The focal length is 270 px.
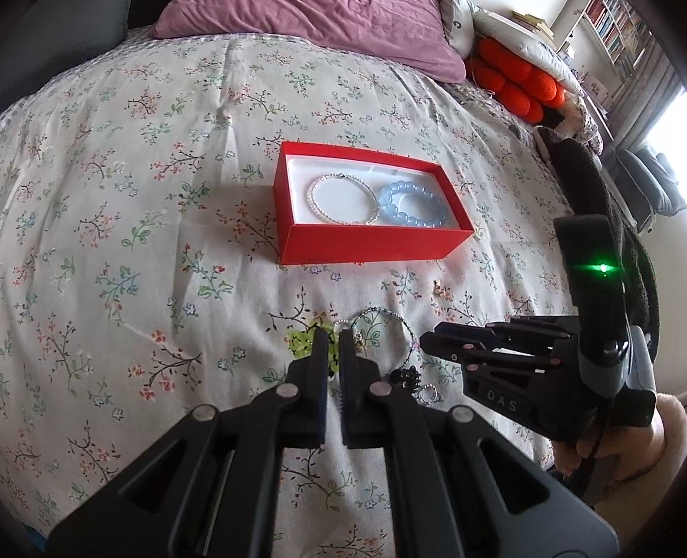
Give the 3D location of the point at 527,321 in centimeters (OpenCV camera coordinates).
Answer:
(14.6, 3.5, 17.4)

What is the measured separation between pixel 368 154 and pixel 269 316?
0.17 m

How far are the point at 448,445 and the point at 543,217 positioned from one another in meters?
0.51

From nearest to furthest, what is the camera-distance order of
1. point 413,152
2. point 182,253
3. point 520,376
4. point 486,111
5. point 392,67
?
1. point 520,376
2. point 182,253
3. point 413,152
4. point 392,67
5. point 486,111

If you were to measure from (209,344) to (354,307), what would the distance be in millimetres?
119

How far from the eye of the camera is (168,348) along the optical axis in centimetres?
15.6

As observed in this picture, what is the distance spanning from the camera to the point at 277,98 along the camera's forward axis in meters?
0.29

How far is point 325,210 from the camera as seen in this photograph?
21.3cm

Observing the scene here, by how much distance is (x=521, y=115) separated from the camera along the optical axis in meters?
0.65

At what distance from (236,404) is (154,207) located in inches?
7.15

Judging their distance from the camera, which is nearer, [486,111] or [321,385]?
[321,385]

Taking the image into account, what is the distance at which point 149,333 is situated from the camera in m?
0.15

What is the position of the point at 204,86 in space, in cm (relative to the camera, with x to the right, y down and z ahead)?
(-18.1, -25.3, 24.8)

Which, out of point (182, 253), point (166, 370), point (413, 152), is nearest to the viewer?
point (166, 370)

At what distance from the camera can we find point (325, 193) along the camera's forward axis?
0.725 ft

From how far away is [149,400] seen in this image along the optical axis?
135 millimetres

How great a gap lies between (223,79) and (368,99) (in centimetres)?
22.2

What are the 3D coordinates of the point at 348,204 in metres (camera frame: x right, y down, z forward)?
(0.005, -0.064, 0.225)

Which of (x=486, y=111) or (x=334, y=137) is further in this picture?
(x=486, y=111)

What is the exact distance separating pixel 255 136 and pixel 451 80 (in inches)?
26.05

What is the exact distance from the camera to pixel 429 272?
0.27 metres

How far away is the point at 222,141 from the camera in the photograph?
0.787ft

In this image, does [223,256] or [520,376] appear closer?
[520,376]
